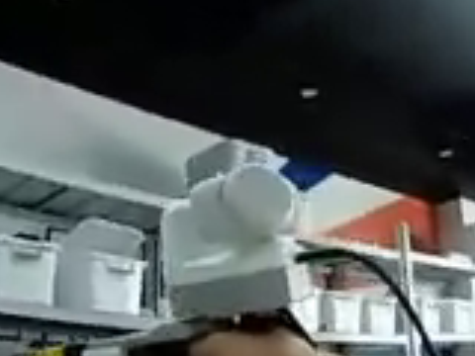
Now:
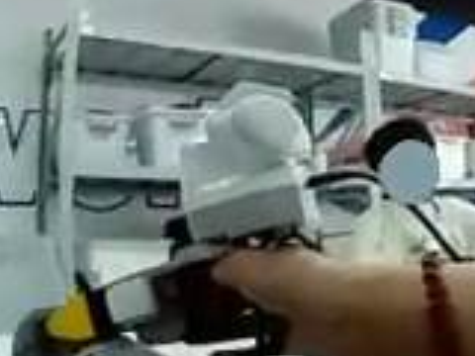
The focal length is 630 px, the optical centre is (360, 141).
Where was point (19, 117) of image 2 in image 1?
out of view
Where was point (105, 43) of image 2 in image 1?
out of view
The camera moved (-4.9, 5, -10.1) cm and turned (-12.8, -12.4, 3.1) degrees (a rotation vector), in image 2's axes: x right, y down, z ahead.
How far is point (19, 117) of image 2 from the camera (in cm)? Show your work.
Match in image 1: out of view, so can't triangulate
Depth by eye ≈ 263.0 cm
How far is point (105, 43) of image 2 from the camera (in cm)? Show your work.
Match in image 1: out of view, so can't triangulate
Depth by eye ≈ 245.7 cm
